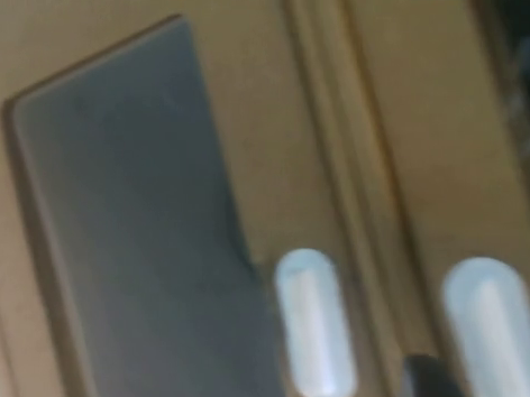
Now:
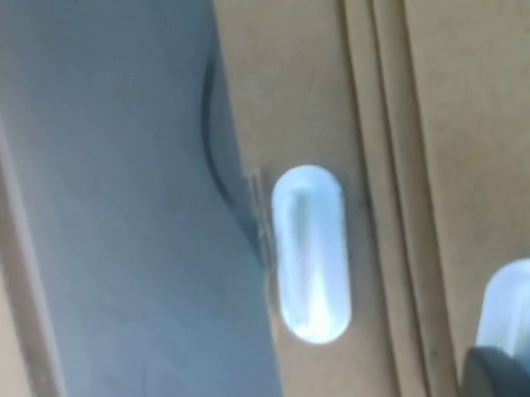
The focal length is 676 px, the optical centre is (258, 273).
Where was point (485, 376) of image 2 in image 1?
on the gripper
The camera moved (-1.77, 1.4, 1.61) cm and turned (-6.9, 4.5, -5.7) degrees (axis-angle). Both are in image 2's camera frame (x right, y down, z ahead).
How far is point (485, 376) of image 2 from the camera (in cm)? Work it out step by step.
Match in image 1: it moves with the camera, so can't triangulate
Depth by eye: about 10.5 cm
